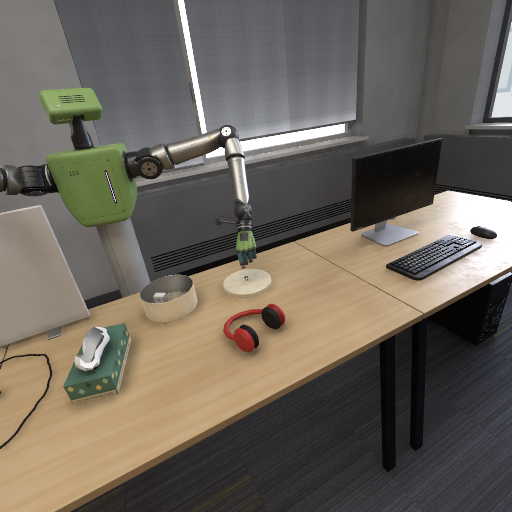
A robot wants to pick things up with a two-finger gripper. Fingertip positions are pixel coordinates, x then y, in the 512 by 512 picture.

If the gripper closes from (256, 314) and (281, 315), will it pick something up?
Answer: No

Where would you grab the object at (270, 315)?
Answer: [[260, 319], [285, 310]]

